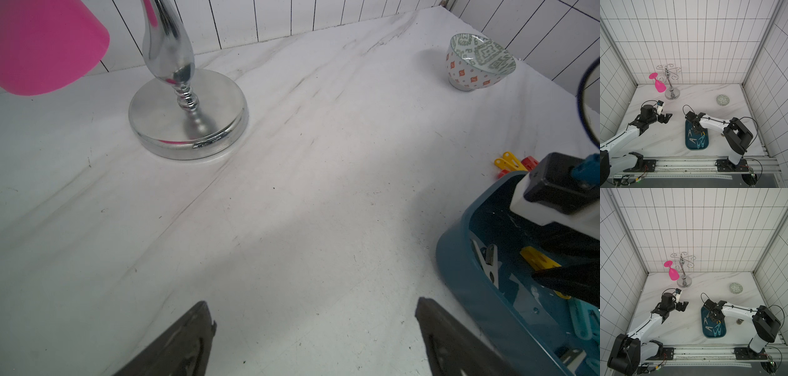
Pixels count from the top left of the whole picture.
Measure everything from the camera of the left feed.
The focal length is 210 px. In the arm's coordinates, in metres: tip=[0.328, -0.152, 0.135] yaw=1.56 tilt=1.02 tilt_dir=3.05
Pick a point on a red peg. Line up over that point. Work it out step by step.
Red peg: pixel (529, 161)
Spot straight below the gripper: (291, 317)
Gap right in the picture ≈ 0.354 m
Gap up in the picture ≈ 0.190 m
Picture right, in the arm's axes = (cos(yaw), sin(yaw)) = (cos(1.56), sin(1.56)) = (0.011, 1.000)
Picture up, in the arm's axes = (-sin(yaw), cos(yaw)) = (-1.000, 0.011)
Move = gap right × picture right + gap up × picture up = 0.354 × (0.011, 1.000) + 0.190 × (-1.000, 0.011) = (-0.186, 0.356) m
Goal = tip + move = (0.328, -0.152) + (-0.186, 0.356) = (0.142, 0.204) m
Distance to move = √((-0.186)² + 0.356²) = 0.402 m
Lined up to begin with (within 0.02 m)? 0.402 ≥ 0.02, so no
